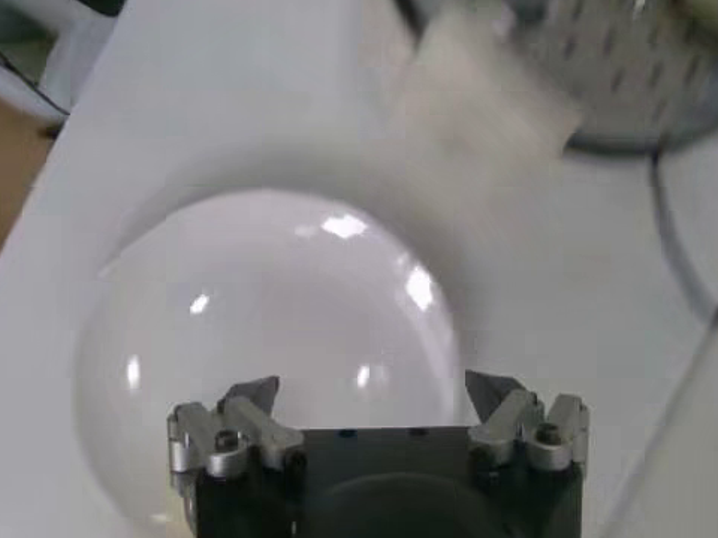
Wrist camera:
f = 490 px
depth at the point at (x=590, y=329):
455 mm
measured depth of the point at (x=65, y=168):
398 mm
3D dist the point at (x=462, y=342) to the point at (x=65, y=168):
365 mm
